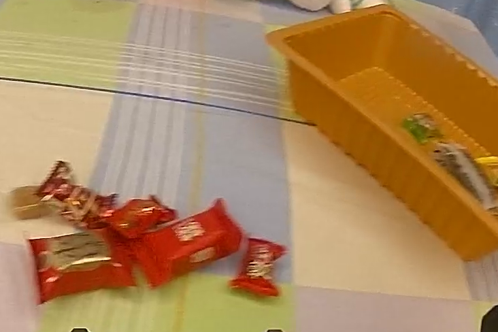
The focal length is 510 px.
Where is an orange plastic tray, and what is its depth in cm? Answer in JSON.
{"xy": [364, 69], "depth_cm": 51.0}
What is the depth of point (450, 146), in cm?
41.4
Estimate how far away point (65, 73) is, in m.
0.438
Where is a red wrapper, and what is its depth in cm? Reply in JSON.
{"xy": [258, 262], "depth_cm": 31.1}
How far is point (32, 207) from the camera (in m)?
0.324
